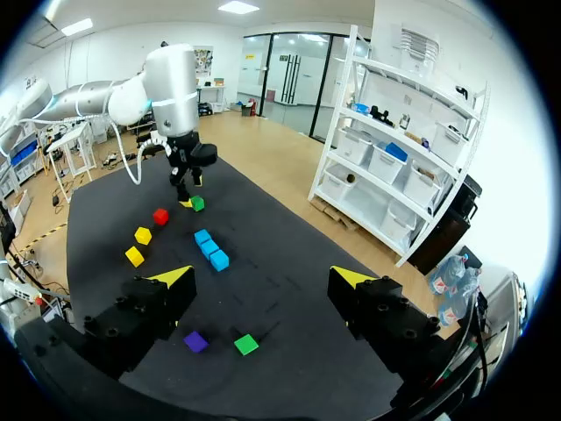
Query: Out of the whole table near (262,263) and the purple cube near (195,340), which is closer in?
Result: The purple cube sits closer.
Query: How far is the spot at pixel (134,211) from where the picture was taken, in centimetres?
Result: That's 45.5 cm.
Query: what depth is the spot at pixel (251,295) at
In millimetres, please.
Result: Approximately 347 mm.
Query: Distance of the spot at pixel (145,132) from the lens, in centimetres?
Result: About 250.3 cm from the camera.
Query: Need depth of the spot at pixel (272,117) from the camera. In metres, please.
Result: 3.948 m or so.
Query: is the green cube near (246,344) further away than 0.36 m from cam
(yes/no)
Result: no
